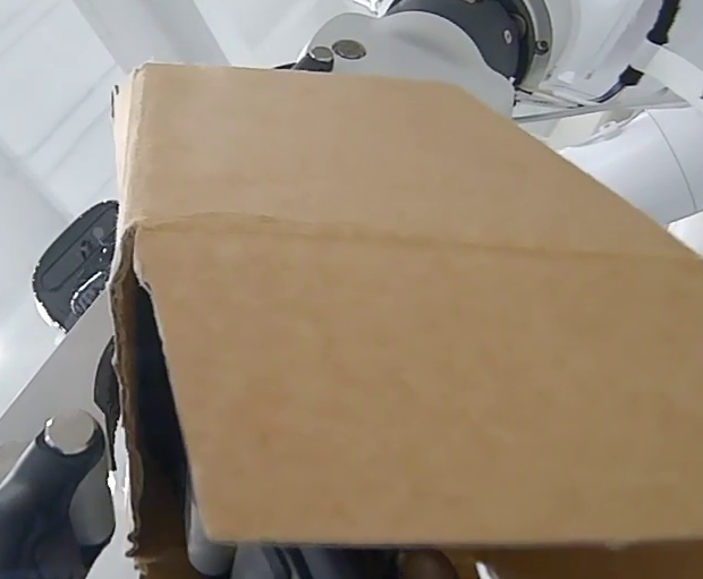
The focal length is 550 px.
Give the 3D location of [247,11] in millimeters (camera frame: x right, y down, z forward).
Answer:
(-804, -2164, 4219)

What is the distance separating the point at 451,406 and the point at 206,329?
0.033 m

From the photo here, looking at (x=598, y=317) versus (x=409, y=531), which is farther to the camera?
(x=598, y=317)

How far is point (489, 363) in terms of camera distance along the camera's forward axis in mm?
82

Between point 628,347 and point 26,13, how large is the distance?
4.046 m

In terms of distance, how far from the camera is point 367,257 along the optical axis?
0.089 m

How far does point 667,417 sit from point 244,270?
0.199ft

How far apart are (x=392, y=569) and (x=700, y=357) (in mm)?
56

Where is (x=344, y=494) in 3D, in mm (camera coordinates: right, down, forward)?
(-1, 24, 64)

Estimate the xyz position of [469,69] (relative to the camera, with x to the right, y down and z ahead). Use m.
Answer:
(0.038, -0.073, 0.202)

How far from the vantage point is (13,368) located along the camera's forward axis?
11.276 ft

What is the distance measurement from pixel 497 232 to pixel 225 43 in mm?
4397

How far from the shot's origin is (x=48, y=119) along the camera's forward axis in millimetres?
3284

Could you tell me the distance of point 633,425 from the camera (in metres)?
0.082

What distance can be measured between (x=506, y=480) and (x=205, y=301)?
4.4cm

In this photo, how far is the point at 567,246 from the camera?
4.08 inches

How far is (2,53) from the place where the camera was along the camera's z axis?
118.48 inches

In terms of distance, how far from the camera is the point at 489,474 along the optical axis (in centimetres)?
7.1

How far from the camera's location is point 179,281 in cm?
7.6

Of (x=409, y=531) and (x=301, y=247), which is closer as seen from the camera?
(x=409, y=531)
